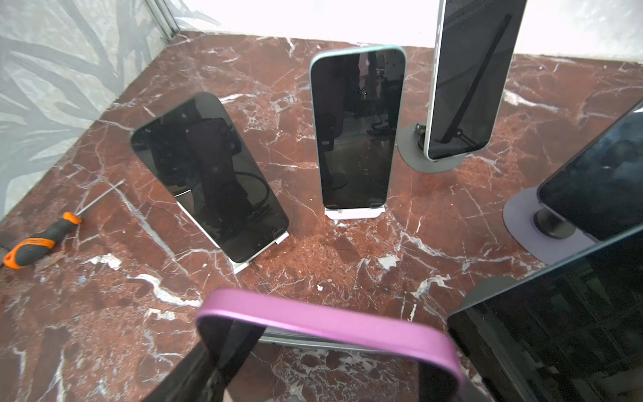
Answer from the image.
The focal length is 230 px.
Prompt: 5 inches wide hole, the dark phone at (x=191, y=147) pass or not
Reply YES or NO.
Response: YES

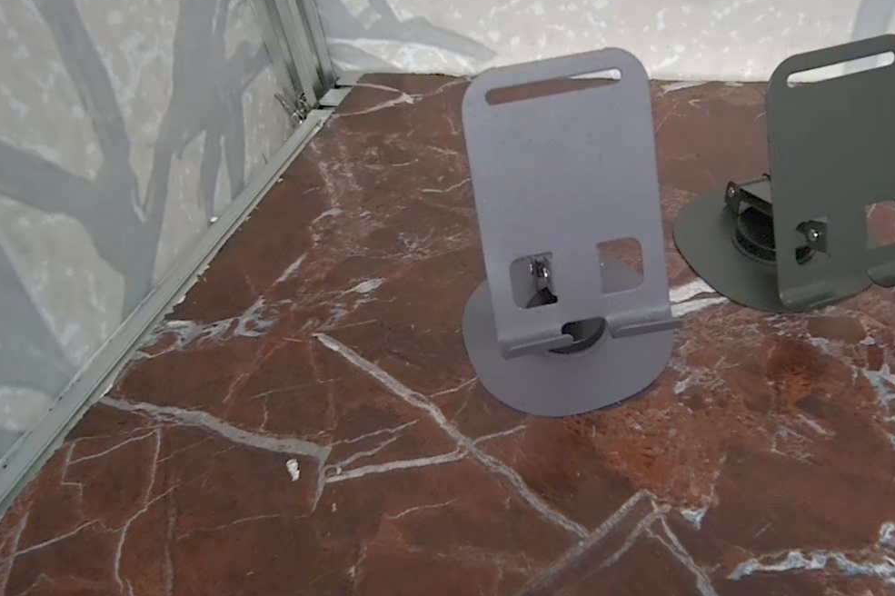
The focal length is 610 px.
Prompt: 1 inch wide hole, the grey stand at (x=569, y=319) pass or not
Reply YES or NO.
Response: NO

